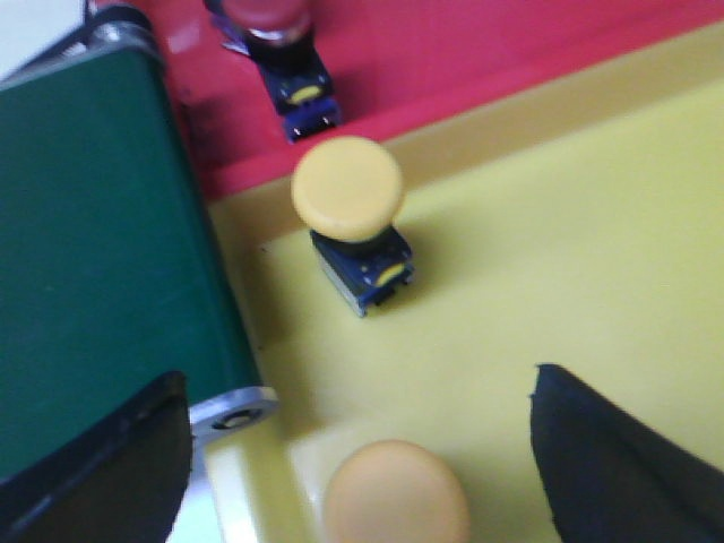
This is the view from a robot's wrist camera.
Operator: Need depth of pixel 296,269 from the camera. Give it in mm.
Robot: ~260 mm
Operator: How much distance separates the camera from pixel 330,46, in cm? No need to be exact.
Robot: ~32 cm
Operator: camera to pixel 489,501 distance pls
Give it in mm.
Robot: ~215 mm
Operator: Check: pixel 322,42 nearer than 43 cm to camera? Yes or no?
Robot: Yes
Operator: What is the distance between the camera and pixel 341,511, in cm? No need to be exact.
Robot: ~15 cm
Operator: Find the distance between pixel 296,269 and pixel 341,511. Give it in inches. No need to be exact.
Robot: ~5 in
